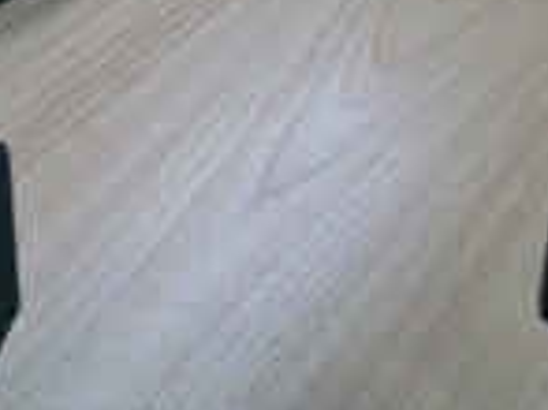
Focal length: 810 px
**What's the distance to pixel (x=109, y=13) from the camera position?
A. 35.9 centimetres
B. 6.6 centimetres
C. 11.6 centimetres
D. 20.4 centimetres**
D

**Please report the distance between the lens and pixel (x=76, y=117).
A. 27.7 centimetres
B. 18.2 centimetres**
B

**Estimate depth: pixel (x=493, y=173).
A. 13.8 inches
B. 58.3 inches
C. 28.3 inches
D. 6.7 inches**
D

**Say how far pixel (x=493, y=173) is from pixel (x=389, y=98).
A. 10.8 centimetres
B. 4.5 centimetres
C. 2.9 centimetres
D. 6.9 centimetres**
C

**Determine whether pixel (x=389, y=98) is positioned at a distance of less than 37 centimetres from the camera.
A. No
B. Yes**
B

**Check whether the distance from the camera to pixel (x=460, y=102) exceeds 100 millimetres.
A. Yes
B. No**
A

